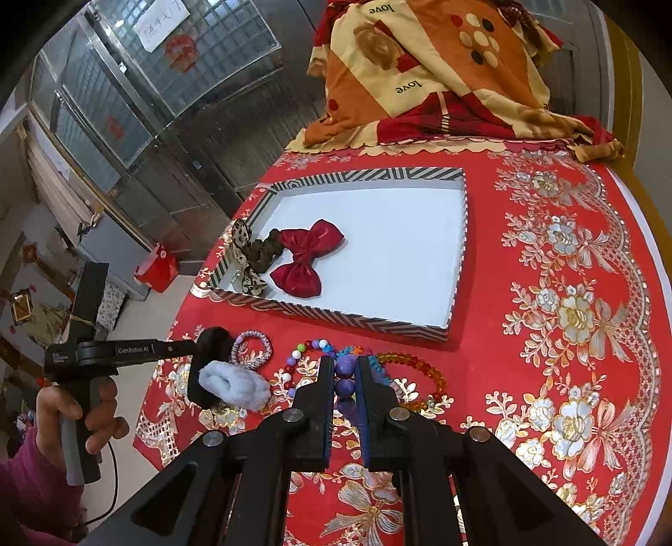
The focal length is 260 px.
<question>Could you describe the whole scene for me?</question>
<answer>A table with a red cloth printed with pale and gold flowers holds a shallow white box with a striped rim, several hair accessories and some beaded bracelets, with a colourful blanket at the back. A black gripper reaches in from the bottom, and at the left a hand holds another black device. Behind the table are metal doors with glass panels, and another part of the room shows at the left.</answer>
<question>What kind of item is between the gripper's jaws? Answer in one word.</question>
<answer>Bracelet</answer>
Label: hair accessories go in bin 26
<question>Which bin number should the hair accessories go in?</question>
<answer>The hair accessories should go in bin 26.</answer>
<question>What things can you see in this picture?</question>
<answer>There is a shallow box with bows or scrunchies in it, beaded bracelets, loose hair ties, a floral red tablecloth, a patterned blanket, a gripper and a person's hand holding a black device.</answer>
<question>Can you tell how much farther the camera is from the spot at [493, 254] than from the round tabletop seen at [546, 356]? Tell me briefly.</question>
<answer>That's about 7.3 centimeters.</answer>
